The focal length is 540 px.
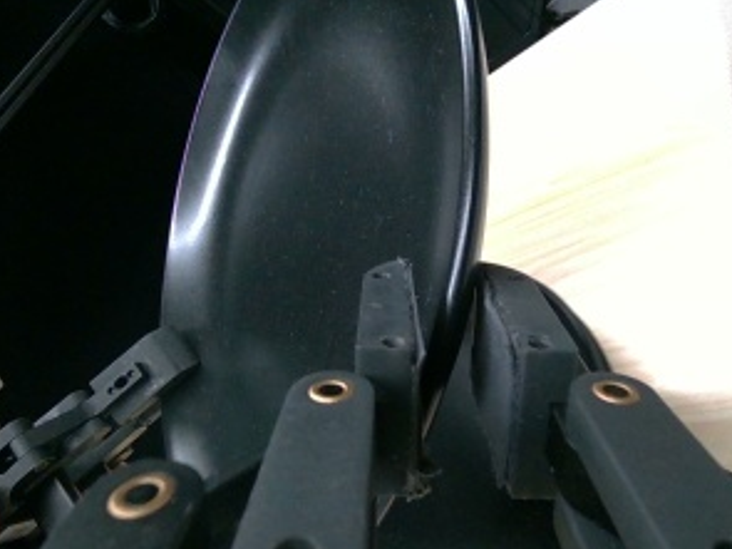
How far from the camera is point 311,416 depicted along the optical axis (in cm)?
6.7

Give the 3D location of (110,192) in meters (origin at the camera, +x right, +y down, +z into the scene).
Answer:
(-0.646, -0.208, 1.401)

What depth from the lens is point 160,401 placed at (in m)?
0.240

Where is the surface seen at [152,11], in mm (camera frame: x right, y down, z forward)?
(-560, -694, 1441)

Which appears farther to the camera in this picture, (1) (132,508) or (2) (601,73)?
(2) (601,73)

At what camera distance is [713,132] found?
0.838 ft

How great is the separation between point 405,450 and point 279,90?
201 mm

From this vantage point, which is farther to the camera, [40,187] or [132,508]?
[40,187]

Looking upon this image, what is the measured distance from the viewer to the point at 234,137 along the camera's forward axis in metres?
0.257

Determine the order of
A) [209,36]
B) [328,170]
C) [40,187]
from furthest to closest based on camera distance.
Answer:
[209,36] > [40,187] > [328,170]

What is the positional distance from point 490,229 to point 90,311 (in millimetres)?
1262

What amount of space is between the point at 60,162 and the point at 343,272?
1.397 meters

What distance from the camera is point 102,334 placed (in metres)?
1.379

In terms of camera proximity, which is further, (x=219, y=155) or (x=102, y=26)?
(x=102, y=26)

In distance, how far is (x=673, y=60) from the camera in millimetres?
303

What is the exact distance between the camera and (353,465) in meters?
0.059

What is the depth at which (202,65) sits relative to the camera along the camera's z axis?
1.539m

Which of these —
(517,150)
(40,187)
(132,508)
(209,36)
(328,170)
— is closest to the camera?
(132,508)

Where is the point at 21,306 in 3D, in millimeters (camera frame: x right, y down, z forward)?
(-795, 75, 1287)

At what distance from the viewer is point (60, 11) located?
1.337 metres

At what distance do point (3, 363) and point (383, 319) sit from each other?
1450 millimetres

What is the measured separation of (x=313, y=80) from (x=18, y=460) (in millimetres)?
184

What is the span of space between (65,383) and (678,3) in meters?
1.426
